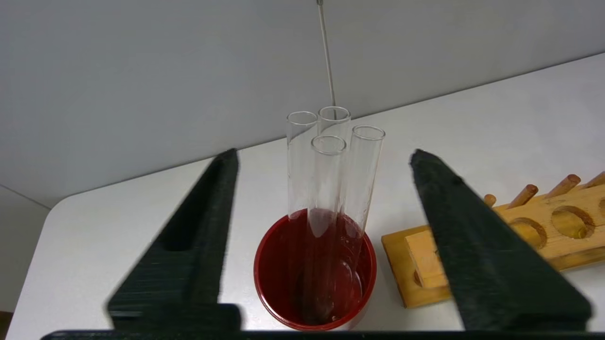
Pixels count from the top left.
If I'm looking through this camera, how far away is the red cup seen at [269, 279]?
Looking through the camera, the red cup seen at [269, 279] is about 0.219 m away.

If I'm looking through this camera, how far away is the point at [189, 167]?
Looking through the camera, the point at [189, 167] is about 0.389 m away.

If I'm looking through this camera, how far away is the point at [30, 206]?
Looking through the camera, the point at [30, 206] is about 0.418 m away.

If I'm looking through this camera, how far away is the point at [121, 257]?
Looking through the camera, the point at [121, 257] is about 0.338 m away.

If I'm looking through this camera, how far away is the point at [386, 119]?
Looking through the camera, the point at [386, 119] is about 0.370 m away.

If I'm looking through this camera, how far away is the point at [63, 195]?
Looking through the camera, the point at [63, 195] is about 0.408 m away.

